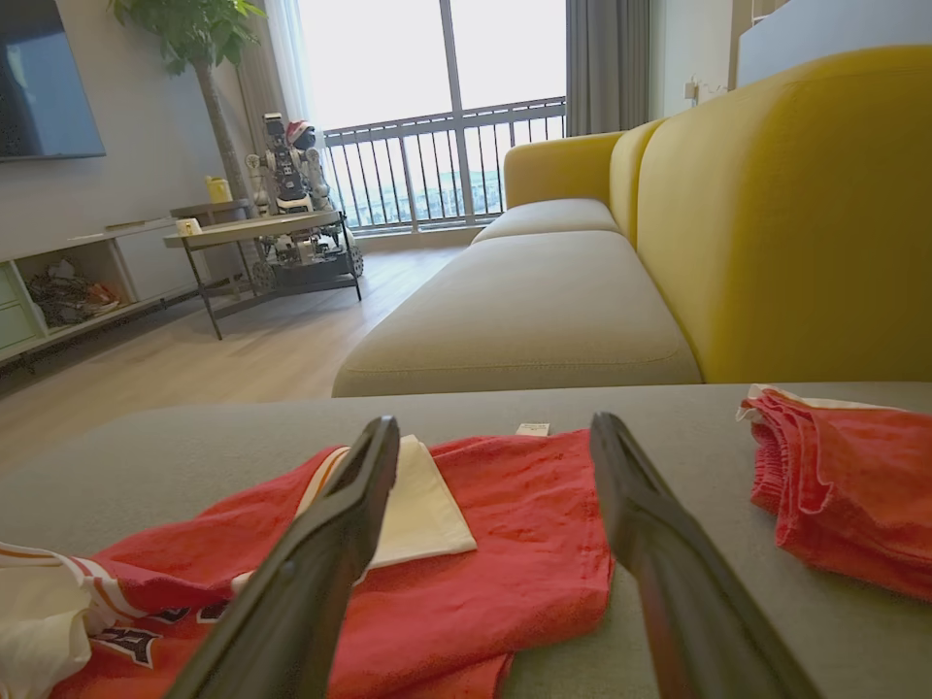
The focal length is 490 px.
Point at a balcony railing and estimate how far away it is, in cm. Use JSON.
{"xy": [415, 178], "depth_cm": 384.6}
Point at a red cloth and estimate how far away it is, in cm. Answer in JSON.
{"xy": [907, 508], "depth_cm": 25.4}
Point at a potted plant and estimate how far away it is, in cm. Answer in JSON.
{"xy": [203, 32], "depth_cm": 279.5}
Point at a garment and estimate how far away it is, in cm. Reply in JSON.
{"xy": [449, 610], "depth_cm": 24.8}
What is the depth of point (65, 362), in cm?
219.5
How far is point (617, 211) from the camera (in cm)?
198.2
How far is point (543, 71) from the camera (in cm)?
339.0
